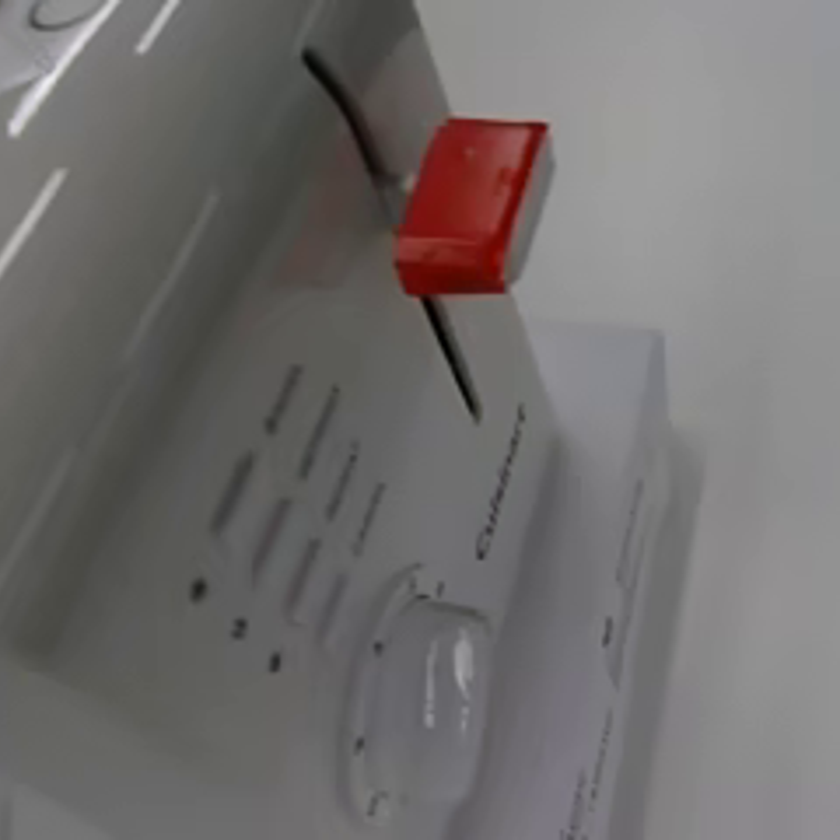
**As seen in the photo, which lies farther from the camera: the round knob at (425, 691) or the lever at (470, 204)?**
round knob

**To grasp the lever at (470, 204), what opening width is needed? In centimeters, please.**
2.1

